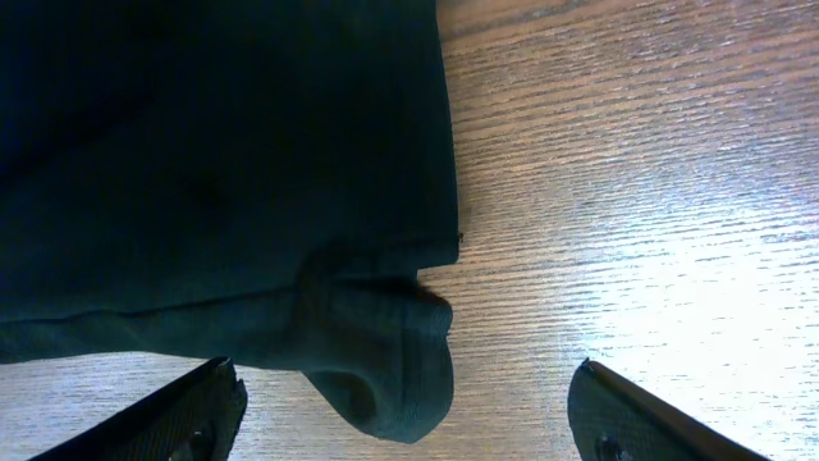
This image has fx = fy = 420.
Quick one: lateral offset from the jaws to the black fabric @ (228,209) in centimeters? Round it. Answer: 6cm left
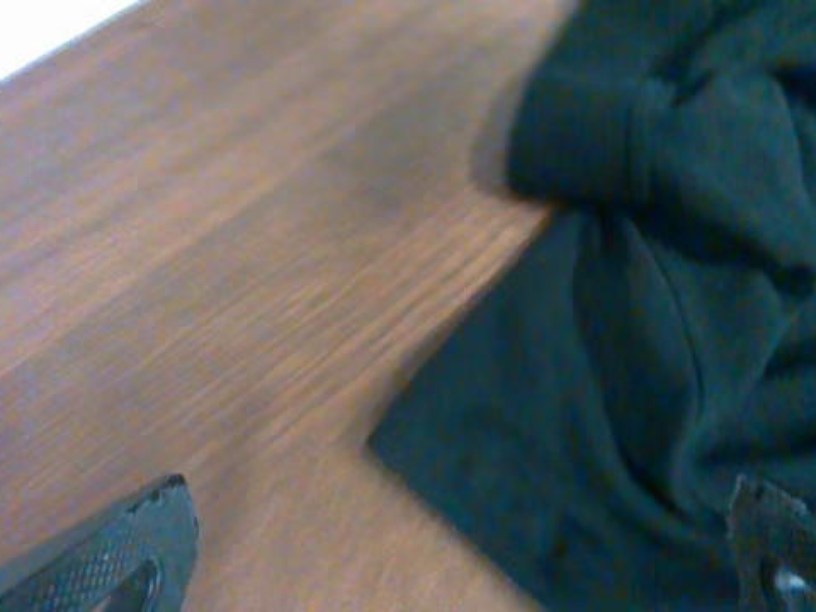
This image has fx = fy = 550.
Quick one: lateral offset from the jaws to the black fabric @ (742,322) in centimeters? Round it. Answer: 11cm right
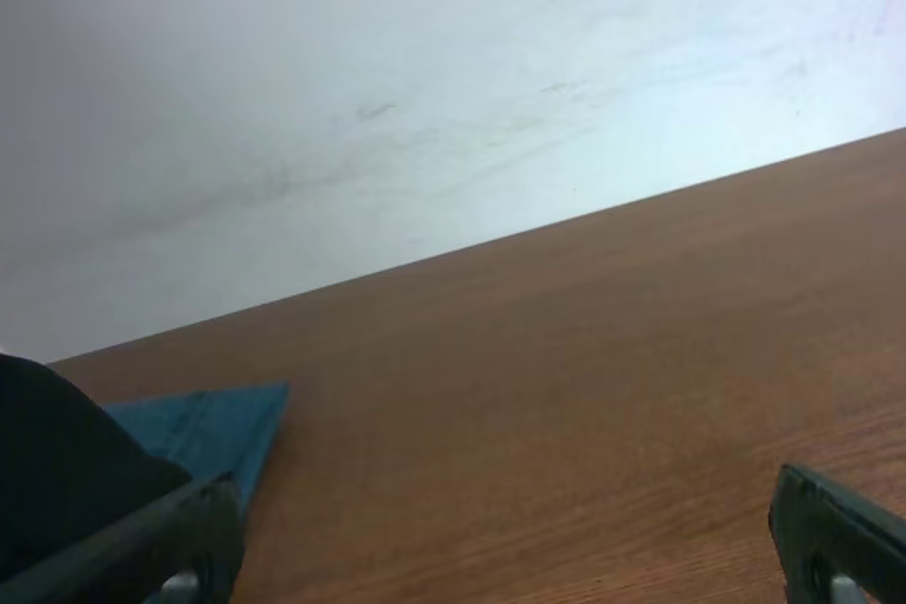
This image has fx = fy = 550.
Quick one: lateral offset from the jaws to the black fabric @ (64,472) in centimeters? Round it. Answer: 22cm left
